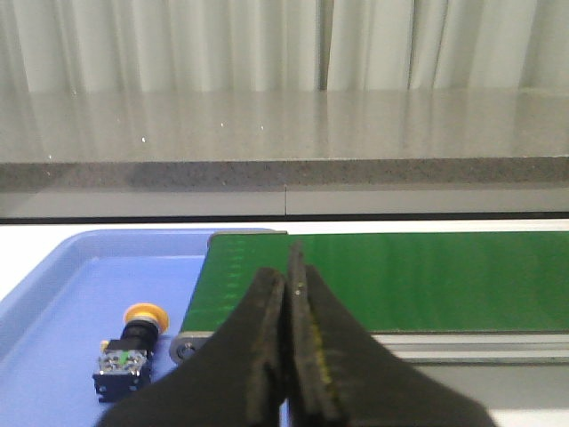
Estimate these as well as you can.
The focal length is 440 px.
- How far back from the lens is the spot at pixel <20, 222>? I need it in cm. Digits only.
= 59.0
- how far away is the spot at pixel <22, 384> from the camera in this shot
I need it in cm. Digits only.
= 33.7
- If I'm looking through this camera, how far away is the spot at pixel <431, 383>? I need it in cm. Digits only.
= 6.3
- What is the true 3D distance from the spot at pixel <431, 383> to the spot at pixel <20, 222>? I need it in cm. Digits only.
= 64.5
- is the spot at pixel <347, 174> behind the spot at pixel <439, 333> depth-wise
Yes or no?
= Yes
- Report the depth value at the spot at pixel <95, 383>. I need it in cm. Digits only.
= 31.3
